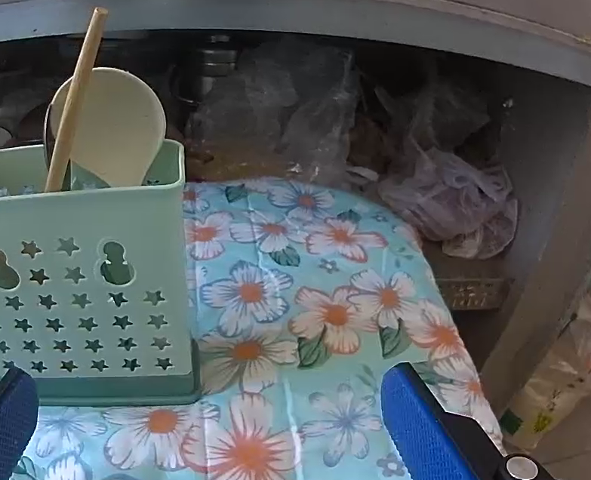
Q: The spot at (307, 213) or the spot at (551, 419): which one is nearer the camera?
A: The spot at (307, 213) sits closer.
Q: Estimate how far the spot at (307, 213) lies from the spot at (551, 419) in the physical scene.
A: They're about 68.9cm apart.
Q: Which is the far one, the spot at (76, 475) or the spot at (210, 118)?
A: It would be the spot at (210, 118).
